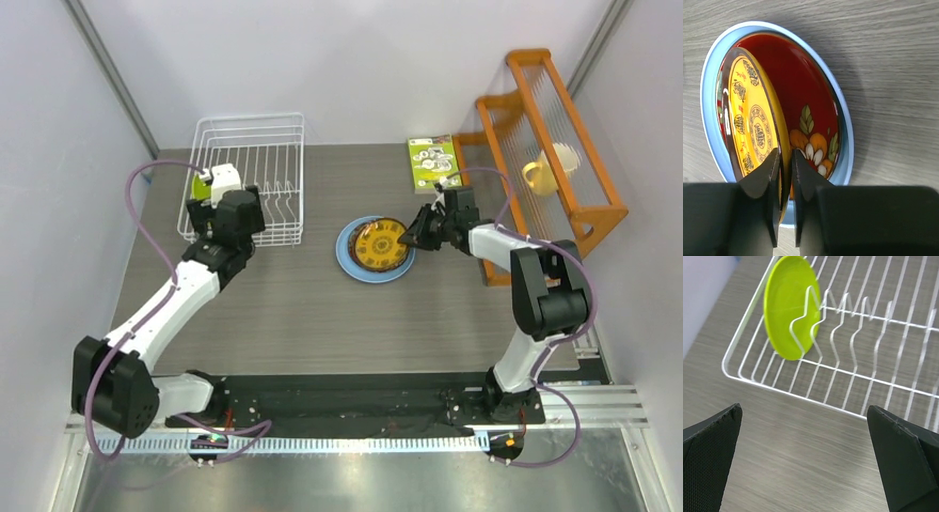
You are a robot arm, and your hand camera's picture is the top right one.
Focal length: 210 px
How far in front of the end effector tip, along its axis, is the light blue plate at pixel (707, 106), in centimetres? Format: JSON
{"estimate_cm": 10.1}

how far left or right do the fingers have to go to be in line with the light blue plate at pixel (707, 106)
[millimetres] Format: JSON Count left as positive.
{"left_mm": 100}

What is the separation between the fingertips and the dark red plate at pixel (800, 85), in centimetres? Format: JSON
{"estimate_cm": 5.0}

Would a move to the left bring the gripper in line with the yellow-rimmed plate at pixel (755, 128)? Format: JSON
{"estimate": true}

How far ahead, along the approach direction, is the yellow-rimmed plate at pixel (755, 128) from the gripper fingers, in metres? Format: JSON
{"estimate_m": 0.026}

